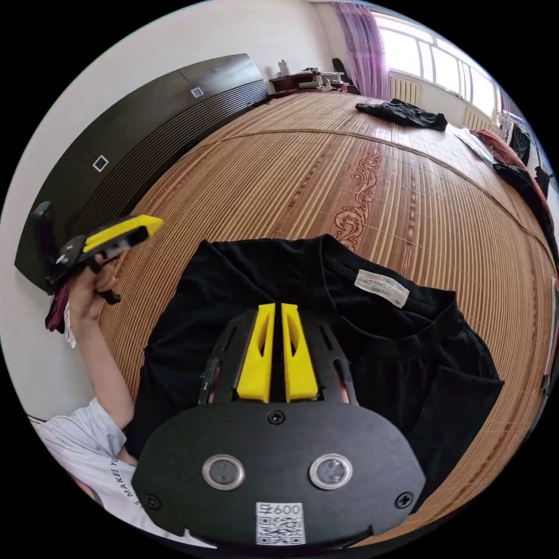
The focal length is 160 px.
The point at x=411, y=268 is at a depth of 29.3 cm.
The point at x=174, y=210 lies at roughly 62.5 cm from the camera.
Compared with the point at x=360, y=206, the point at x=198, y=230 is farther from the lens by 14.6 cm.
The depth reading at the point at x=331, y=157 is 46.6 cm.
